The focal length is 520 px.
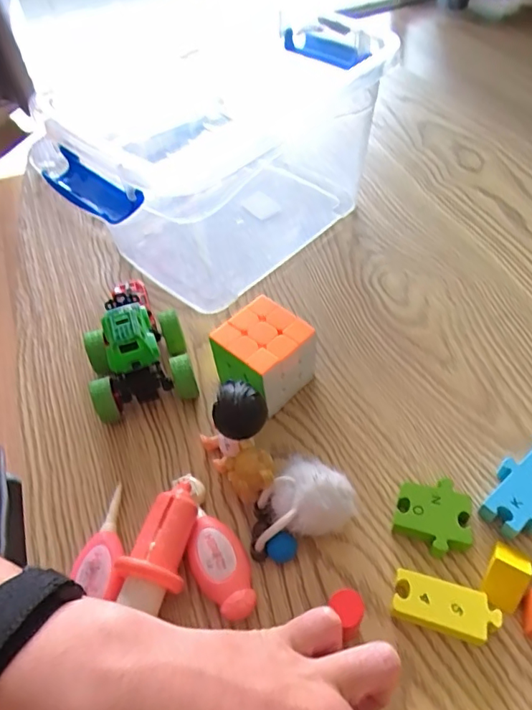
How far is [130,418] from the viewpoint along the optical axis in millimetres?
398

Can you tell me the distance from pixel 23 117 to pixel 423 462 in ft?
5.039

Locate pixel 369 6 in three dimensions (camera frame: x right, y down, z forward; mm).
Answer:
(397, -1334, 1991)

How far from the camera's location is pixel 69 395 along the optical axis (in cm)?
42.1

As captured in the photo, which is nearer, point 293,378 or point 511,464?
point 511,464

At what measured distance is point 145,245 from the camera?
52.0cm

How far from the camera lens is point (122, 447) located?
15.14 inches

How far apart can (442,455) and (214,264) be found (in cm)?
25.4

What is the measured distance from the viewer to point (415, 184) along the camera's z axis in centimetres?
58.9

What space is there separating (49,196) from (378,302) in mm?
390

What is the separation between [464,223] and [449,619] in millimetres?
375

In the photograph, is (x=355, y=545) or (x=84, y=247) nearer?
(x=355, y=545)

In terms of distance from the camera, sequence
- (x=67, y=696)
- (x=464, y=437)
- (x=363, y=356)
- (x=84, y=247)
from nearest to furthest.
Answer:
(x=67, y=696) → (x=464, y=437) → (x=363, y=356) → (x=84, y=247)

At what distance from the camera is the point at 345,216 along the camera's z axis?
53.5 centimetres

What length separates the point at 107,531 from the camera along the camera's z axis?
13.28 inches

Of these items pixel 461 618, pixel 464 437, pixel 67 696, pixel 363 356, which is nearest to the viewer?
pixel 67 696

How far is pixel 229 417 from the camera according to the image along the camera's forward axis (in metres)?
0.332

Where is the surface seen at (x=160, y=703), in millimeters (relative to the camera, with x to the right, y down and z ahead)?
(-36, 118, 176)

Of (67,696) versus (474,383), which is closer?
(67,696)

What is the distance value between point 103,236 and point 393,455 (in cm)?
36.4

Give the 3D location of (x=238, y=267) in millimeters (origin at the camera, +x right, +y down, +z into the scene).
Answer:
(-26, -81, 480)

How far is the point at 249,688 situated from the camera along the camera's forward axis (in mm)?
196

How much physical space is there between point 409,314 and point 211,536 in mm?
248
